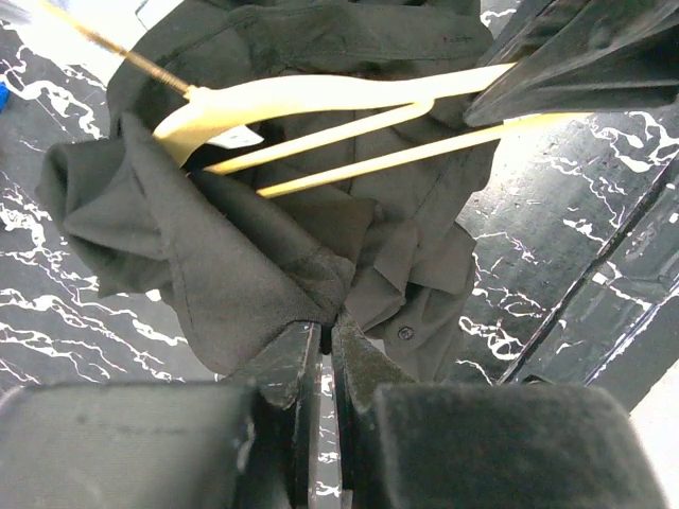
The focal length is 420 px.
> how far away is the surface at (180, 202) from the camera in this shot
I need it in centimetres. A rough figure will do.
15 cm
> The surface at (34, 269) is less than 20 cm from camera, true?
nope
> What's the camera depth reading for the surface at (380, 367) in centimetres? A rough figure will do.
9 cm
